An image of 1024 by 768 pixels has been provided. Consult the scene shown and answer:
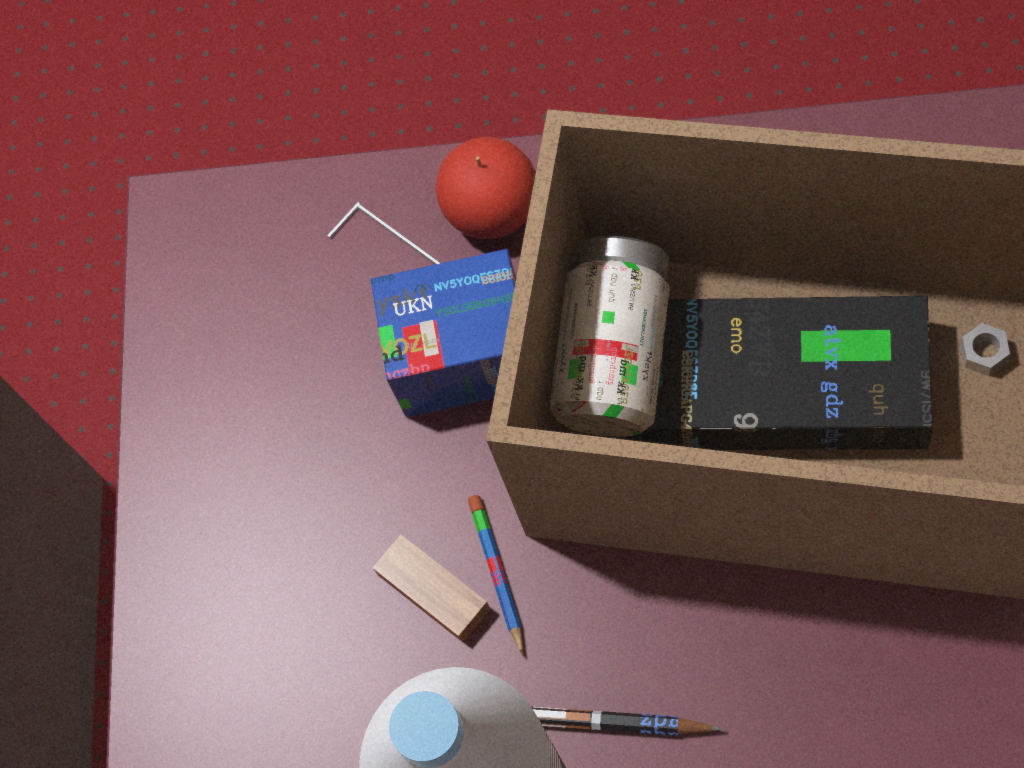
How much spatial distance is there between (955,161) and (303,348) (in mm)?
434

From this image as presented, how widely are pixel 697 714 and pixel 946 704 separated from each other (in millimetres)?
142

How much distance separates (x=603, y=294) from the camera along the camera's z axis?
43.50 inches

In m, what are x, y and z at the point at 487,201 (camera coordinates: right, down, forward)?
(-0.015, -0.114, 1.197)

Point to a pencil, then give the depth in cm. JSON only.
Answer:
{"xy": [619, 721], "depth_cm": 110.9}

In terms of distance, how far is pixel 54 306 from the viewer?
196.3 centimetres

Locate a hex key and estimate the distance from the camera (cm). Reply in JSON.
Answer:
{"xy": [385, 226], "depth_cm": 125.7}

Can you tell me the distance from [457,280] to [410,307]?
3.3 cm

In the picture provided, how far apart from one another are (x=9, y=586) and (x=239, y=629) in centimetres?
51.5

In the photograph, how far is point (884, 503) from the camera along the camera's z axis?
998mm

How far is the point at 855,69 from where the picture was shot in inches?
76.53

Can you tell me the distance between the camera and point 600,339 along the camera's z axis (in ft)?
3.60

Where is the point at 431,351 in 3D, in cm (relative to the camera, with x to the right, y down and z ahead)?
(-4.8, -2.0, 115.2)

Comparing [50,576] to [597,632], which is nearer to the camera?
[597,632]

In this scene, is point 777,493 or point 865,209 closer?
point 777,493

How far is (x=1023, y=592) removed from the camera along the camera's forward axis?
110.3 cm

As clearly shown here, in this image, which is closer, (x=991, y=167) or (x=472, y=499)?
(x=991, y=167)

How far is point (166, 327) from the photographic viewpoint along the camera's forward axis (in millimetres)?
1254

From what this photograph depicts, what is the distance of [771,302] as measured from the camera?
1.16 m
